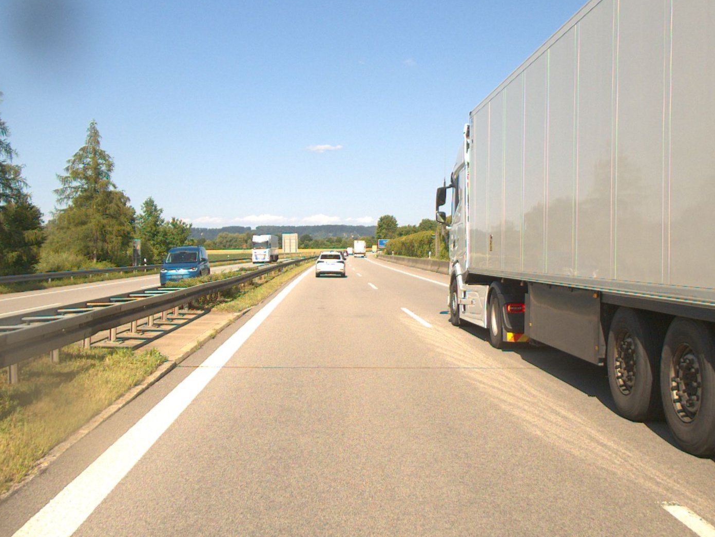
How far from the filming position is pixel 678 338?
6772 mm

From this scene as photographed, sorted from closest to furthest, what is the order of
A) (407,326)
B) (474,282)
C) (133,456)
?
(133,456)
(474,282)
(407,326)

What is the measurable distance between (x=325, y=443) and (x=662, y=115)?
12.3 feet

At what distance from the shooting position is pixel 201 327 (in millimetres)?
15156

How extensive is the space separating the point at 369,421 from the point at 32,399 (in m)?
3.14

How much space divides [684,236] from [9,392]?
241 inches

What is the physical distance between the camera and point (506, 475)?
5.73 m

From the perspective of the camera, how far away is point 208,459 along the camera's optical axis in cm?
594

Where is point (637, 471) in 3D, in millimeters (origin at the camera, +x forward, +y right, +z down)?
(5788, 1931, 1334)

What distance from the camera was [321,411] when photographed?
784 centimetres

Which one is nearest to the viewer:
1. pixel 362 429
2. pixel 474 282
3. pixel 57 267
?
pixel 362 429

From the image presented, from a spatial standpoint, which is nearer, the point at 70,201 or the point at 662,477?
the point at 662,477

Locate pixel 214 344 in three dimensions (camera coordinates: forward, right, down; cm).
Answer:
(1323, -228, 115)

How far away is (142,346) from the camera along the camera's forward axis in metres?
12.0

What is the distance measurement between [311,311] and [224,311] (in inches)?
101

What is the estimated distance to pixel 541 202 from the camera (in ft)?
34.6

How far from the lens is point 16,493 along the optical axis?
16.8 ft

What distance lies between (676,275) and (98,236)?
214 ft

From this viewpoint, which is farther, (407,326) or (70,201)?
(70,201)

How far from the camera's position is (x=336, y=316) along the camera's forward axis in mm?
18852

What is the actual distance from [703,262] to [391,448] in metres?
2.67

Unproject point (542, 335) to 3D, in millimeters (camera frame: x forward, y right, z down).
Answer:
(11852, 2635, 901)

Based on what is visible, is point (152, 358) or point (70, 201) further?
point (70, 201)
